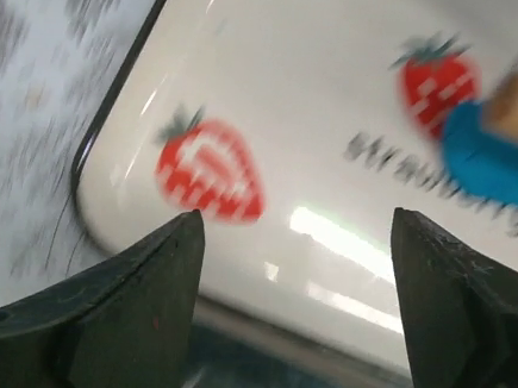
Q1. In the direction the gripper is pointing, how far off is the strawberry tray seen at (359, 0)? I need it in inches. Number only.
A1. 7

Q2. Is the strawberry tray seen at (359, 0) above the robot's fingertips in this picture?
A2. yes

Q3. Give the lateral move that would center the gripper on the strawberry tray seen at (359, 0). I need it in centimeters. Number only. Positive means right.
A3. 3

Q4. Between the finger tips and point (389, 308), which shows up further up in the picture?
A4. the finger tips

